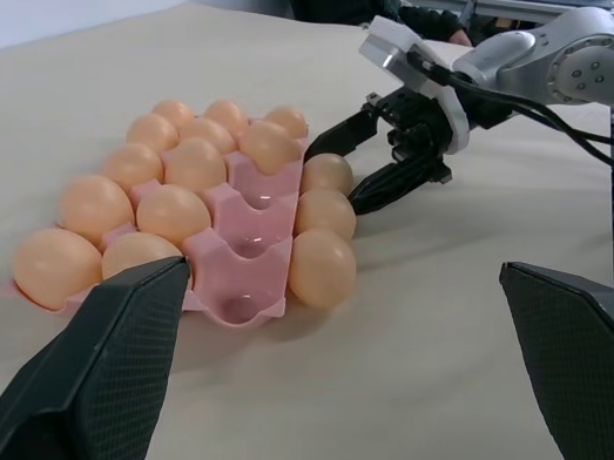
Camera-to-pink egg carton seen at (244, 256) range?
10.4 inches from the camera.
For this image, determine the depth of pixel (364, 236).
It's about 12.5 inches away.
How far does pixel (426, 142) lie from the point of view of this shot?
12.6 inches from the camera.
How far does pixel (477, 245) lie from the point of view of this shot?
12.2 inches, roughly.
Could you estimate how far pixel (281, 182) is from the camera?
That's 12.9 inches.
Checking: how far is pixel (420, 53) from my camera right now?
About 11.7 inches.
Does the camera see pixel (532, 286) from a shorter distance than pixel (261, 342)? (Y/N)
Y
